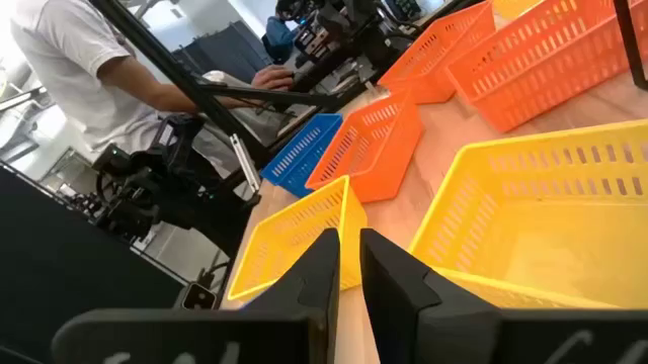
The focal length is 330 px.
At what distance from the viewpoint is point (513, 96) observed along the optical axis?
0.30 metres

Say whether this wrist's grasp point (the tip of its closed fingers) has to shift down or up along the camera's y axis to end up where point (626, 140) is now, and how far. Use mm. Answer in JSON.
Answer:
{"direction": "up", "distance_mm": 44}

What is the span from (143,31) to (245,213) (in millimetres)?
413

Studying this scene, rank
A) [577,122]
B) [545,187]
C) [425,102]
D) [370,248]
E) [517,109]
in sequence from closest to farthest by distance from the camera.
[370,248] → [545,187] → [577,122] → [517,109] → [425,102]

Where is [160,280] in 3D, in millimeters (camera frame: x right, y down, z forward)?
(-938, 563, 1925)

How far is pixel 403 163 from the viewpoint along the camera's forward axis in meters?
0.40

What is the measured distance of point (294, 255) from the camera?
43.4 centimetres

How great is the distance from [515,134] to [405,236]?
5.65 inches

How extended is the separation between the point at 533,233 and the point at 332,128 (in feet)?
1.11

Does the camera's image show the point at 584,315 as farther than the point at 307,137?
No

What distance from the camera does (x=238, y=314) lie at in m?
0.04

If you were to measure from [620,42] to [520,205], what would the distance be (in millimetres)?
158

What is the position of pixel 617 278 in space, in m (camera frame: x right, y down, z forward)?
(0.168, 0.053, 0.185)

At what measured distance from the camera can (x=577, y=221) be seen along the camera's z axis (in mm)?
220

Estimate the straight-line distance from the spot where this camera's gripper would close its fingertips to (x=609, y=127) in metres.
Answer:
0.18

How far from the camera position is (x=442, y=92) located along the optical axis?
0.45 metres

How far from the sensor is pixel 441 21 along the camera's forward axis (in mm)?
528

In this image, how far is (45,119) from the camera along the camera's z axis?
2497mm

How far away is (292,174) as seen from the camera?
20.15 inches

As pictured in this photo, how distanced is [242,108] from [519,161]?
64.9 cm

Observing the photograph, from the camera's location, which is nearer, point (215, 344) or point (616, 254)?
point (215, 344)

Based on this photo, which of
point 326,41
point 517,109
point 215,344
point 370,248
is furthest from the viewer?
point 326,41

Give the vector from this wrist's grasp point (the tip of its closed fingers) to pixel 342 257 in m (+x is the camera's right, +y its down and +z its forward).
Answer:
(0.010, 0.048, 0.194)

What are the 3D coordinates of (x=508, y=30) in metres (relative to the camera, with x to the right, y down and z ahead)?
(0.206, -0.169, 0.358)

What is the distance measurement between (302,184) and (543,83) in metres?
0.34

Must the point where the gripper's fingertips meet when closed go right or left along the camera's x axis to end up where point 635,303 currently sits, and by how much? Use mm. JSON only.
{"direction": "right", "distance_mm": 155}

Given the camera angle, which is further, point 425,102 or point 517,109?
point 425,102
